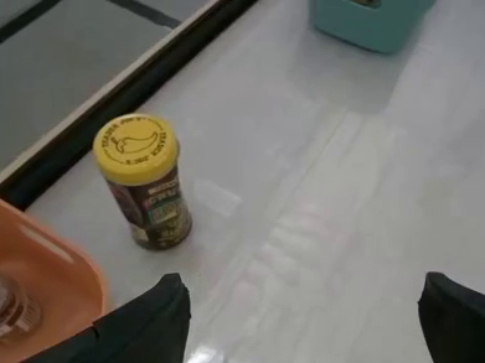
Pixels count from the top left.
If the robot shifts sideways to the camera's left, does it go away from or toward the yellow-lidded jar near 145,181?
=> toward
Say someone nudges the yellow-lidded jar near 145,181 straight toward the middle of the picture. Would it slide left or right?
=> right
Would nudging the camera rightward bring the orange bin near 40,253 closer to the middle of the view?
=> no
